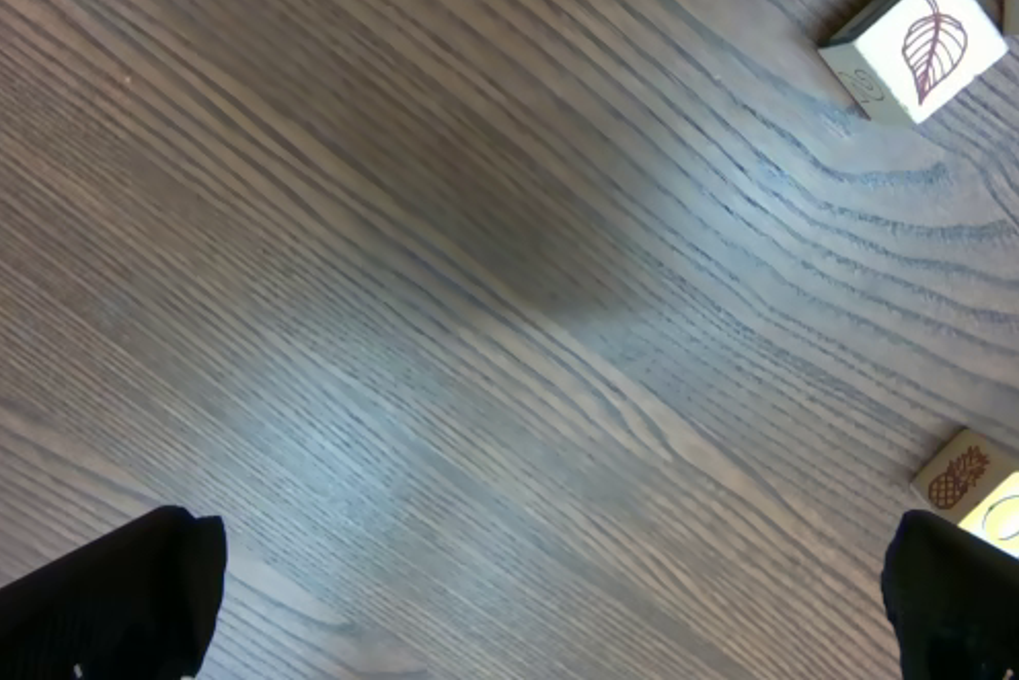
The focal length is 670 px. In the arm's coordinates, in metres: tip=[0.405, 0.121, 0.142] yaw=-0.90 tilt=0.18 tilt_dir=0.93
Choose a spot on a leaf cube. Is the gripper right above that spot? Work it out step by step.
Leaf cube: pixel (915, 48)
Spot straight below the gripper: (546, 294)
Gap right in the image ≈ 0.098 m
Gap up in the image ≈ 0.080 m
Image right, in the arm's axes = (cos(yaw), sin(yaw)) = (cos(-0.90), sin(-0.90)) = (0.622, -0.783)
Image up, in the arm's axes = (-sin(yaw), cos(yaw)) = (0.783, 0.622)
Move = gap right * image right + gap up * image up = 0.098 * (0.622, -0.783) + 0.080 * (0.783, 0.622) = (0.124, -0.027) m
Target = tip + move = (0.405, 0.121) + (0.124, -0.027) = (0.529, 0.094) m
Distance to move = sqrt(0.124^2 + (-0.027)^2) = 0.127 m
Lined up (within 0.02 m)? 0.127 >= 0.02, so no
